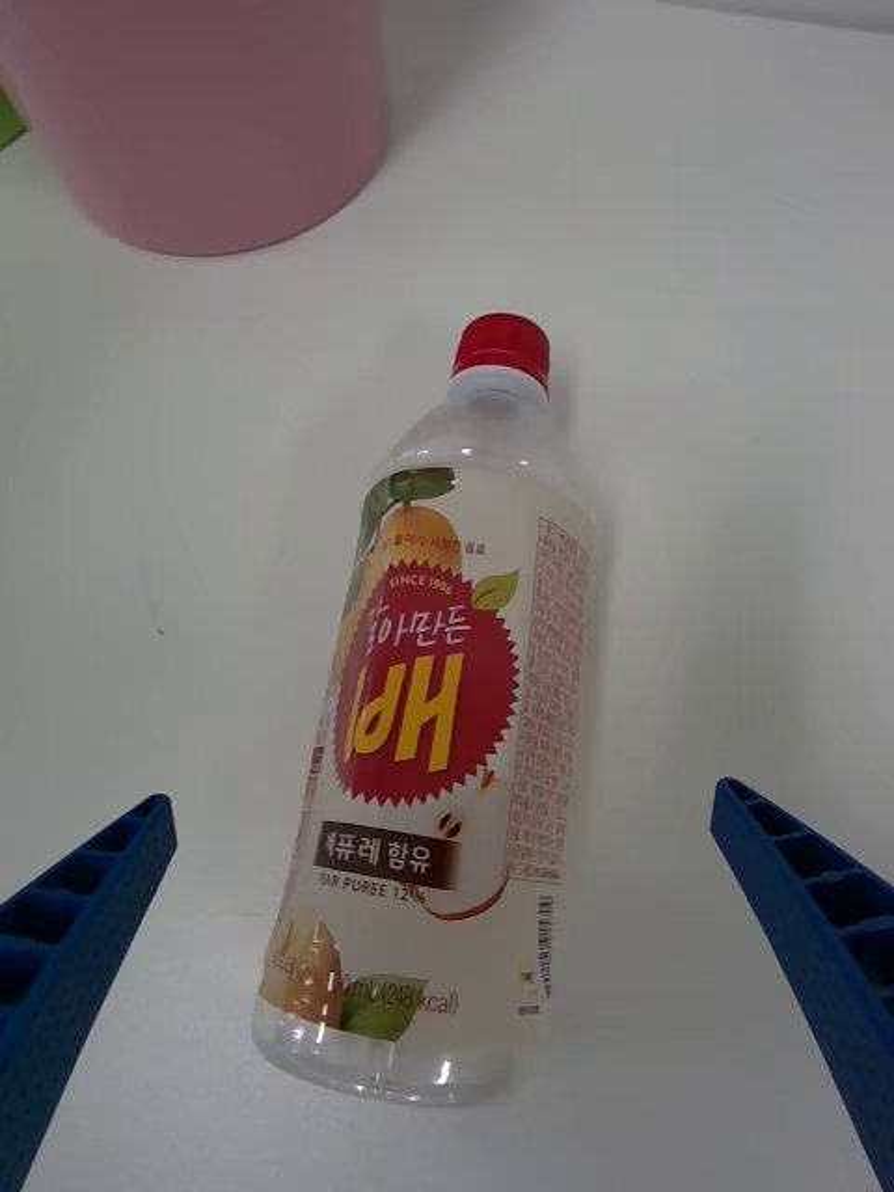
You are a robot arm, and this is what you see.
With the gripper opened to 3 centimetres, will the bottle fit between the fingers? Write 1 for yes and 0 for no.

0

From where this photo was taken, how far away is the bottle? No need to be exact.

15 centimetres

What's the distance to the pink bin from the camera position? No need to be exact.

25 centimetres

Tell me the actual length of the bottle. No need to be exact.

21 centimetres

